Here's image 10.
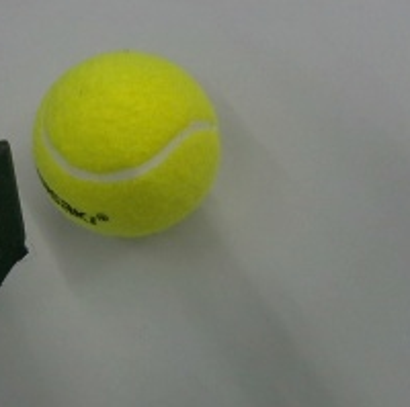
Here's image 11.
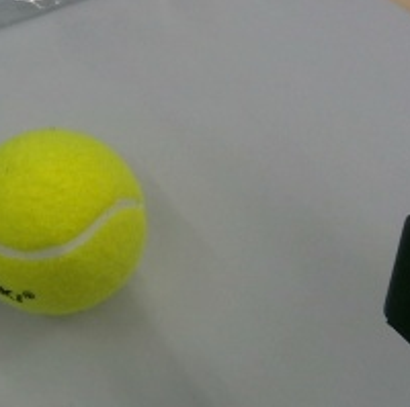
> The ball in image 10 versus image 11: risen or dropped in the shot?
Risen
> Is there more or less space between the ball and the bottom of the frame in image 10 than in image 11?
More
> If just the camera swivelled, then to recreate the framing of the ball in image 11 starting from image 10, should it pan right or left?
Right
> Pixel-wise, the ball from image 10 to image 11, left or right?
Left
